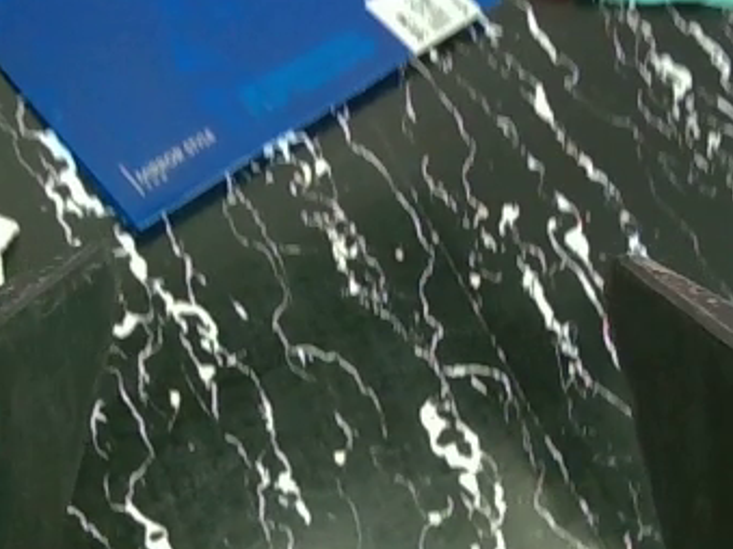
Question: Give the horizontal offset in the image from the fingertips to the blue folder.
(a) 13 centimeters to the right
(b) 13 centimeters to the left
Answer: (b)

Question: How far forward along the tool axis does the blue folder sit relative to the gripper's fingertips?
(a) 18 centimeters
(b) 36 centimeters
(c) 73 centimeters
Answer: (b)

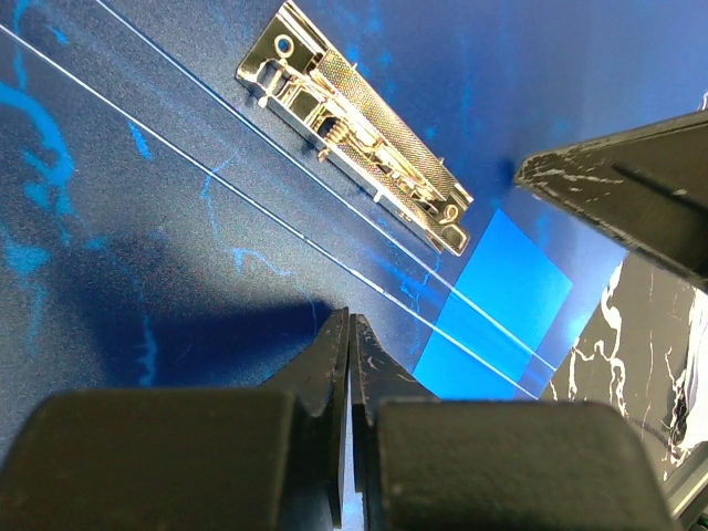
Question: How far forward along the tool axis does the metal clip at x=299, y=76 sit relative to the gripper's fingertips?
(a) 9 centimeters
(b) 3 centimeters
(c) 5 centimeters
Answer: (c)

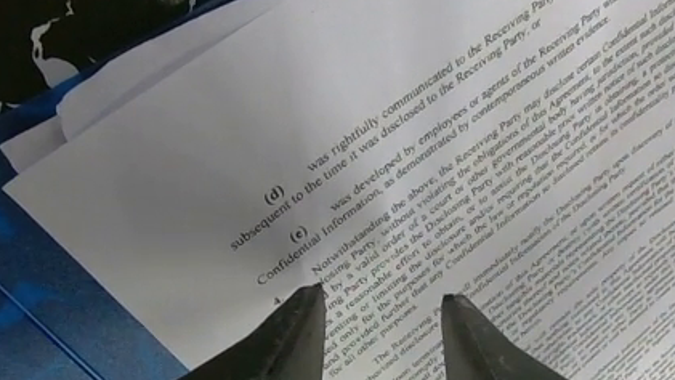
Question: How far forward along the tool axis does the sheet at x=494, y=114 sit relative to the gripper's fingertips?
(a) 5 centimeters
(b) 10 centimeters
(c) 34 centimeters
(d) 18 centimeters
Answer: (a)

